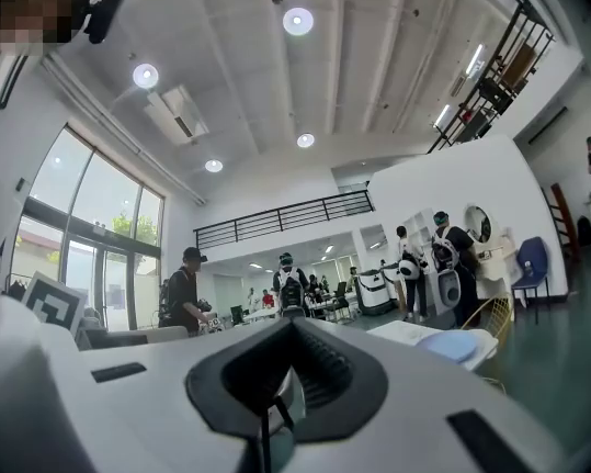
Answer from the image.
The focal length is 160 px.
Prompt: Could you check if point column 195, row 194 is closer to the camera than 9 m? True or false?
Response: true

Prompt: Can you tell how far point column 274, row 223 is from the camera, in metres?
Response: 5.16 m

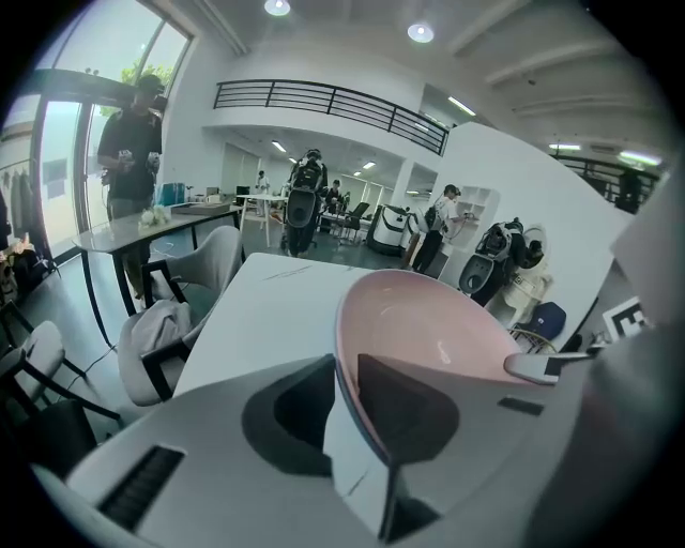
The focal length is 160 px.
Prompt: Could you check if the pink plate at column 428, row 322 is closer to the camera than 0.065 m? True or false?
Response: false

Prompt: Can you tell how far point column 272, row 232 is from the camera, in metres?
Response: 3.16 m

